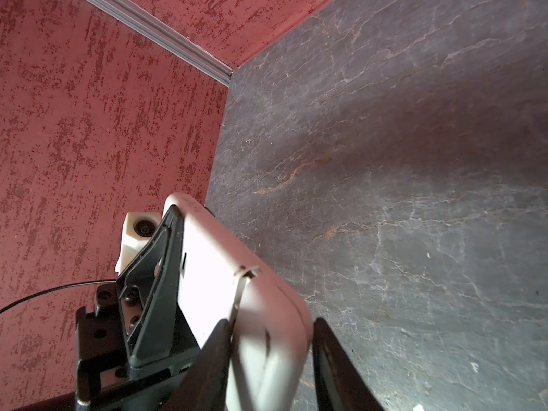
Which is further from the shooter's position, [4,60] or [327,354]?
[4,60]

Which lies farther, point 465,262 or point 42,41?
point 42,41

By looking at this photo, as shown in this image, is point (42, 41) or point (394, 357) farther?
point (42, 41)

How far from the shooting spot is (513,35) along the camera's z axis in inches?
7.77

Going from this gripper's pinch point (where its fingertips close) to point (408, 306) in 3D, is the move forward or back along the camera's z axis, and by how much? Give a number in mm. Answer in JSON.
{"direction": "forward", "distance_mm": 125}

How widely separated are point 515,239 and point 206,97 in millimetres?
671

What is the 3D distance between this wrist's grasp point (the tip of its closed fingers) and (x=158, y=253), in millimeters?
96

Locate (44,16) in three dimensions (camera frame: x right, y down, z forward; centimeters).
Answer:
(-44.3, -34.1, 42.5)

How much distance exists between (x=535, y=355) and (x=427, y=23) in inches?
11.66

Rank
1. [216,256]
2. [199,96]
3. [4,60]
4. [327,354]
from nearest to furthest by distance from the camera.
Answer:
1. [327,354]
2. [216,256]
3. [4,60]
4. [199,96]

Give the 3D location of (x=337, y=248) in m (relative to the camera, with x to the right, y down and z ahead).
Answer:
(0.077, 0.049, 0.287)

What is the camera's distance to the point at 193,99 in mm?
619

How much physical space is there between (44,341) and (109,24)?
0.64 m

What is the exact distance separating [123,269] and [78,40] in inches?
20.72

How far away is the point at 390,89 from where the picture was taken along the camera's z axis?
270 millimetres

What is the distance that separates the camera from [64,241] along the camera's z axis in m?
0.47

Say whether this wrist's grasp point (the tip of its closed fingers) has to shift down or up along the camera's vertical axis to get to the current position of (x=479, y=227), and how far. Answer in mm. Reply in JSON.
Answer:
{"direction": "up", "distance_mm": 31}

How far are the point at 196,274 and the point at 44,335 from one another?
0.58m

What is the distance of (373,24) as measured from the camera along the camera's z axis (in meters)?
0.30

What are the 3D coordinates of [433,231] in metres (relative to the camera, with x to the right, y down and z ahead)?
(0.146, 0.022, 0.216)

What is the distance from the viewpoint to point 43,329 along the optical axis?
45.7cm

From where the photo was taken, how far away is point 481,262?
0.618 feet

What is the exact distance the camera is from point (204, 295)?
115 mm

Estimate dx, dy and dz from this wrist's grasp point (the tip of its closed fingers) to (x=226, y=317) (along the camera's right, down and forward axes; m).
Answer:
(-0.017, -0.003, 0.004)

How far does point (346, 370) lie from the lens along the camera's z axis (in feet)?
0.23

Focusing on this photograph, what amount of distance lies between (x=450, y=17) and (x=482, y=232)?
0.20 m

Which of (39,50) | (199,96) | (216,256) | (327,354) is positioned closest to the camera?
(327,354)
